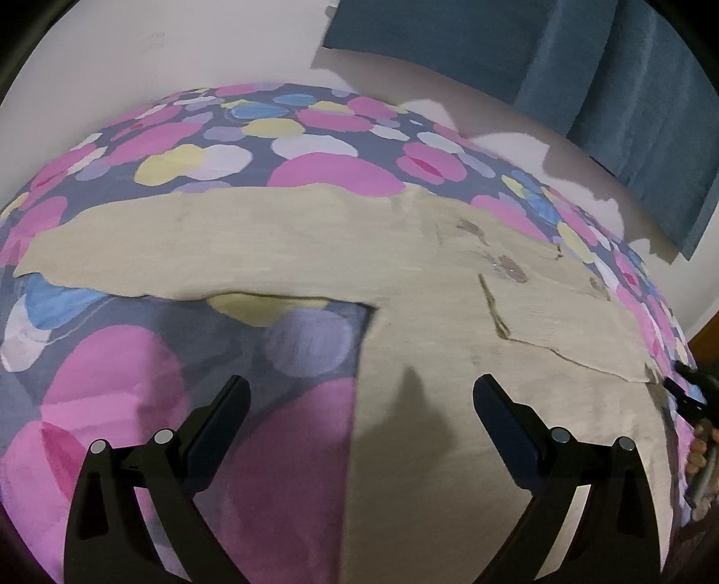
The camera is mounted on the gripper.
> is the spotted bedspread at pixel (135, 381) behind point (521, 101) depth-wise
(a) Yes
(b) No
b
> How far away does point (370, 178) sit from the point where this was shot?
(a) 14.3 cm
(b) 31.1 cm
b
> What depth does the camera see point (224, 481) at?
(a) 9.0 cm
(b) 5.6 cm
a
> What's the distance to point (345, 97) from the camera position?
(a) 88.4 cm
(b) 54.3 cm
b
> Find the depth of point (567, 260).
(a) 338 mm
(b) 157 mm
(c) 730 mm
a
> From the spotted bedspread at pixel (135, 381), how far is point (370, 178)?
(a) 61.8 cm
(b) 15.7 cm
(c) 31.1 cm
c
